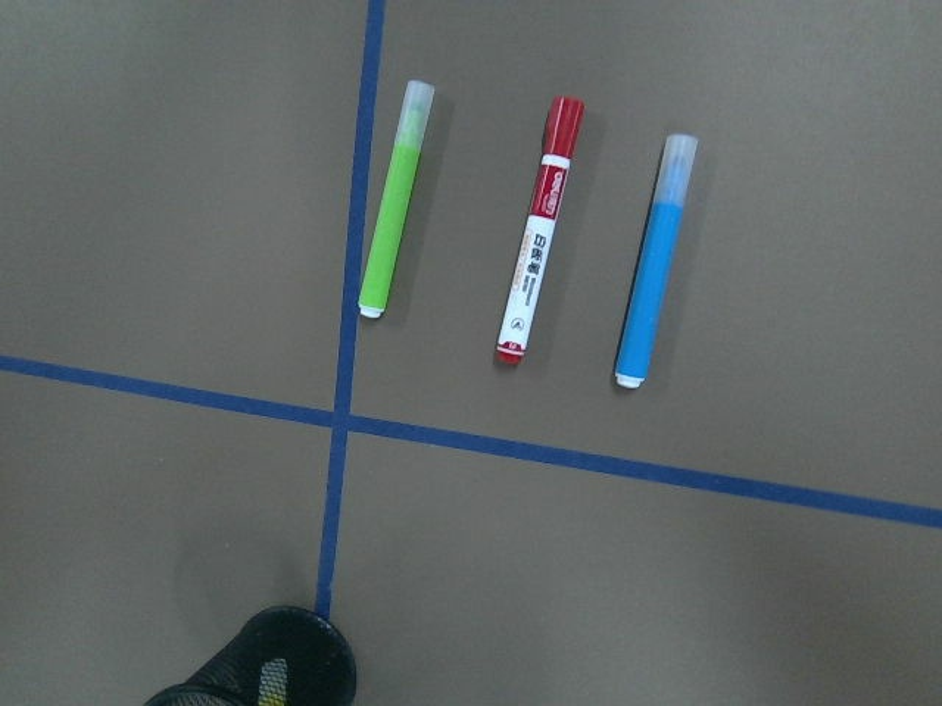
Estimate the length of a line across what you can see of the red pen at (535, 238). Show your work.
Real size ≈ 12.8 cm
Edges: (506, 361), (569, 98)
Apparent size = √((569 - 506)² + (361 - 98)²) = 270 px
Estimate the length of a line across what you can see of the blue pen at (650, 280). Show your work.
Real size ≈ 12.1 cm
Edges: (627, 387), (682, 136)
Apparent size = √((682 - 627)² + (387 - 136)²) = 257 px
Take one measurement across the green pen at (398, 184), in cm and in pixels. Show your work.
Real size ≈ 12.1 cm
Edges: (369, 317), (422, 82)
Apparent size = √((422 - 369)² + (317 - 82)²) = 241 px
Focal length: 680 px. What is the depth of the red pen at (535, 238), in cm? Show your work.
Depth = focal length · real size / apparent size = 680 · 12.8 / 270 = 32.2 cm
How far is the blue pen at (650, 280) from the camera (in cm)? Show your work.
Depth = focal length · real size / apparent size = 680 · 12.1 / 257 = 32.0 cm
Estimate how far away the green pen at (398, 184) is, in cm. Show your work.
Depth = focal length · real size / apparent size = 680 · 12.1 / 241 = 34.1 cm
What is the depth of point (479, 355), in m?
0.355
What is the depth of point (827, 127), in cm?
30.5
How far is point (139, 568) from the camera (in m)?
0.422
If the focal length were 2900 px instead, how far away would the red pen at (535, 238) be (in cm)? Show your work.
Depth = focal length · real size / apparent size = 2900 · 12.8 / 270 = 137.5 cm
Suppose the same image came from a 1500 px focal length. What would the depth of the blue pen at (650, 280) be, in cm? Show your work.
Depth = focal length · real size / apparent size = 1500 · 12.1 / 257 = 70.6 cm
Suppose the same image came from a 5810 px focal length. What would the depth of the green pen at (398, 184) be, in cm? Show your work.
Depth = focal length · real size / apparent size = 5810 · 12.1 / 241 = 291.7 cm
